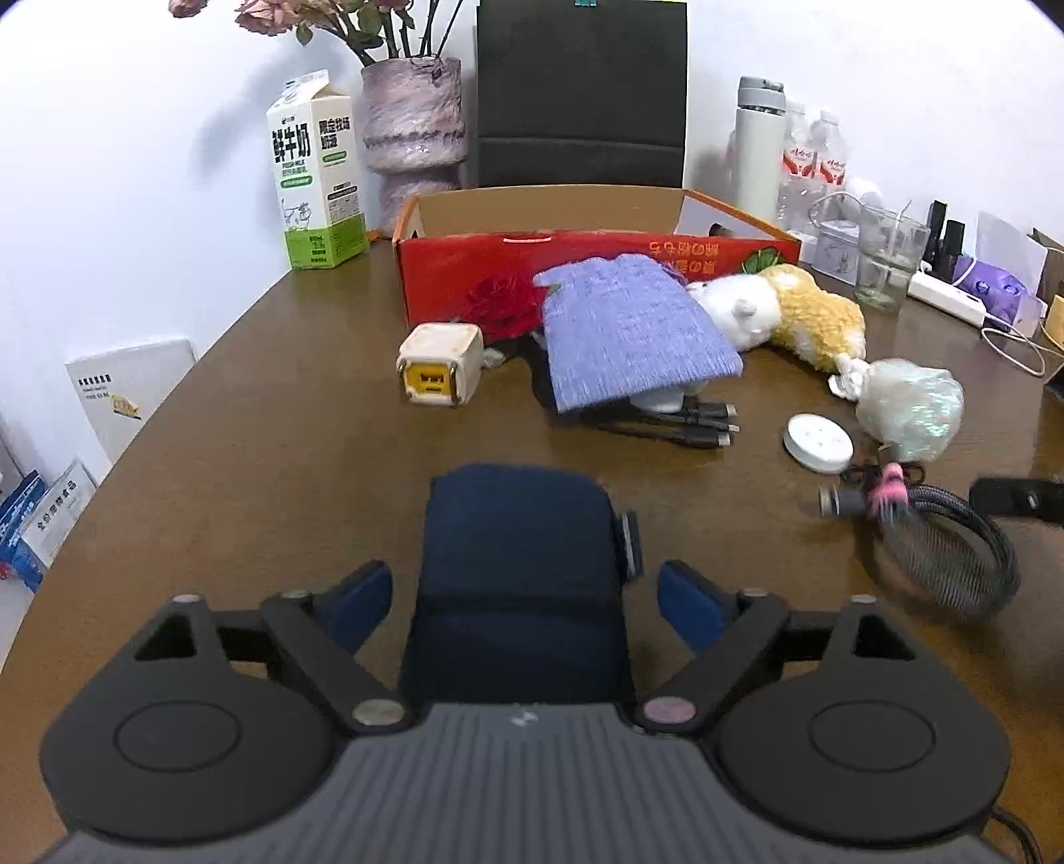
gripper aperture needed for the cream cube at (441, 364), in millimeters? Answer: 47
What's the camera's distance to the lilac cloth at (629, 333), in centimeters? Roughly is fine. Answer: 25
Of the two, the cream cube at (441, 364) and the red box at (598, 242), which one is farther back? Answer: red box
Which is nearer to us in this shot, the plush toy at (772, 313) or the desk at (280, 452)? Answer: desk
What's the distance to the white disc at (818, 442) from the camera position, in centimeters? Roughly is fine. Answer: 22
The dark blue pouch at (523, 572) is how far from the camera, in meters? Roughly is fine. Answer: 0.13
